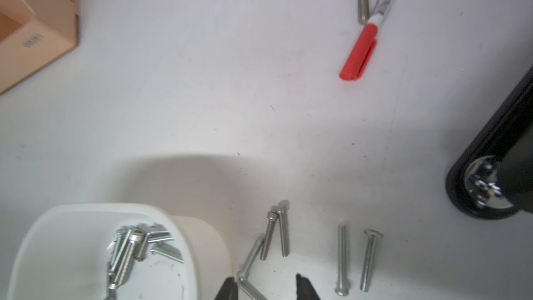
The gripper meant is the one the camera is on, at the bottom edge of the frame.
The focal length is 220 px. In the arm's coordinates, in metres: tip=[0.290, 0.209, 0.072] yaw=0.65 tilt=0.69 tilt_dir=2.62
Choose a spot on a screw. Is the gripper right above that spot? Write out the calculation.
Screw: at (342, 289)
Going straight down, the gripper lands at: (289, 256)
Gap right in the picture ≈ 0.036 m
Gap up in the picture ≈ -0.017 m
Picture right, in the arm's axes = (cos(yaw), sin(yaw)) = (cos(0.65), sin(0.65)) = (0.796, 0.605)
Picture up, in the arm's axes = (-sin(yaw), cos(yaw)) = (-0.605, 0.796)
Move = gap right · picture right + gap up · picture up = 0.036 · (0.796, 0.605) + (-0.017) · (-0.605, 0.796) = (0.039, 0.008) m
Target = tip + move = (0.290, 0.209) + (0.039, 0.008) = (0.329, 0.217) m
Distance to move = √(0.039² + 0.008²) = 0.040 m
Lined up (within 0.02 m)? 0.040 ≥ 0.02, so no
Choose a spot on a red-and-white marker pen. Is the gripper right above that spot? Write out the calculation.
Red-and-white marker pen: at (359, 57)
Going straight down, the gripper lands at: (289, 256)
Gap right in the picture ≈ 0.055 m
Gap up in the picture ≈ 0.135 m
Picture right, in the arm's axes = (cos(yaw), sin(yaw)) = (cos(0.65), sin(0.65)) = (0.796, 0.605)
Picture up, in the arm's axes = (-sin(yaw), cos(yaw)) = (-0.605, 0.796)
Move = gap right · picture right + gap up · picture up = 0.055 · (0.796, 0.605) + 0.135 · (-0.605, 0.796) = (-0.038, 0.141) m
Target = tip + move = (0.290, 0.209) + (-0.038, 0.141) = (0.252, 0.350) m
Distance to move = √((-0.038)² + 0.141²) = 0.146 m
Lined up (within 0.02 m)? 0.146 ≥ 0.02, so no
